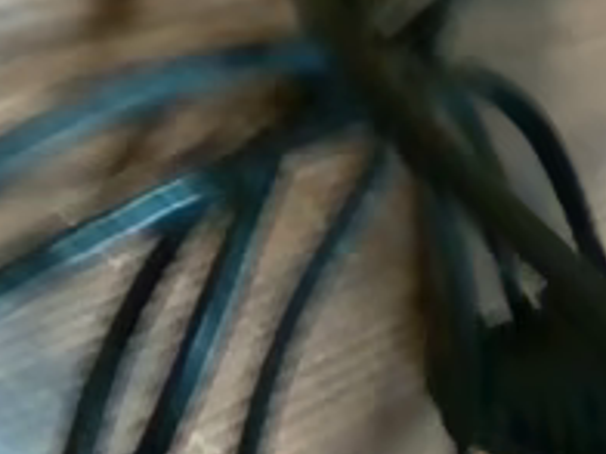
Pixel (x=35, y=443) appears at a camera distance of 5.2 in.
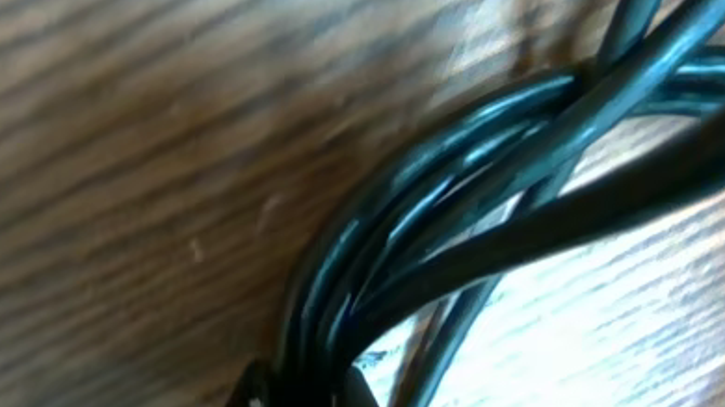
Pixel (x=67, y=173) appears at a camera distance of 3.2 in.
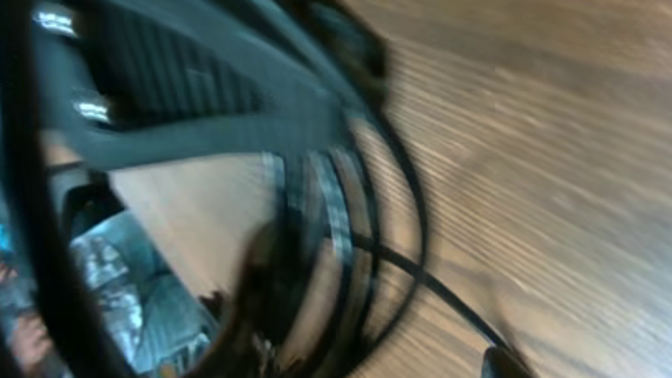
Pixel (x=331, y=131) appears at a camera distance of 3.9 in.
